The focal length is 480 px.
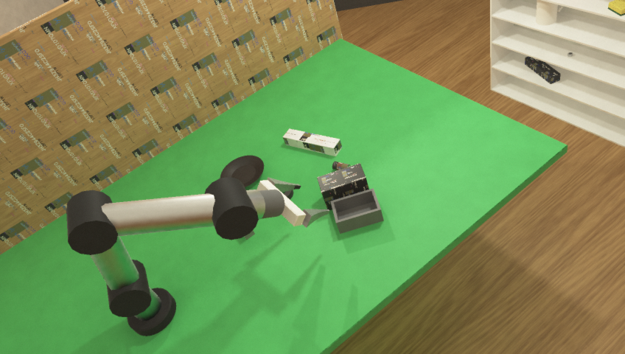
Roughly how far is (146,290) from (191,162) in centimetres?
62.5

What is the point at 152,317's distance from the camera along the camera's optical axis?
1.234 meters

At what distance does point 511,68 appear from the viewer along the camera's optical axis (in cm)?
237.5

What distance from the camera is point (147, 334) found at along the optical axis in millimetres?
1231

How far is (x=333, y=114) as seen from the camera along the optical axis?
1.666 meters

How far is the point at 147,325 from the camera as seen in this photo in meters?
1.222

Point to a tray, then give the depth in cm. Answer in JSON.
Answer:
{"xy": [357, 211], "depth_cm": 134.1}

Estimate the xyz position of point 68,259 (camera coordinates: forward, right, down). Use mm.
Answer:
(1516, -766, 258)

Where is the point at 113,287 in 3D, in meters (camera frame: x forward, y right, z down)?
(1.131, -0.466, 0.259)

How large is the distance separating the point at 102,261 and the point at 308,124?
2.737 ft

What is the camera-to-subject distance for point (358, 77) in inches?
70.02

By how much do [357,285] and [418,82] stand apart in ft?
2.622

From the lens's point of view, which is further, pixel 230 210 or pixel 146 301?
pixel 146 301

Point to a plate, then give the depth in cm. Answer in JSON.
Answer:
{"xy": [244, 169], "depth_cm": 158.5}

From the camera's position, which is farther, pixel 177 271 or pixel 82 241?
pixel 177 271

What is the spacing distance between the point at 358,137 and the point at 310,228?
1.227ft

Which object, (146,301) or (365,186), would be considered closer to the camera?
(146,301)

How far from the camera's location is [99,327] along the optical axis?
4.269ft

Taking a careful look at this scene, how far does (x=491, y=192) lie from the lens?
1.269 metres

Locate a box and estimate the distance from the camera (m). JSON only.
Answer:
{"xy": [312, 142], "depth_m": 1.535}
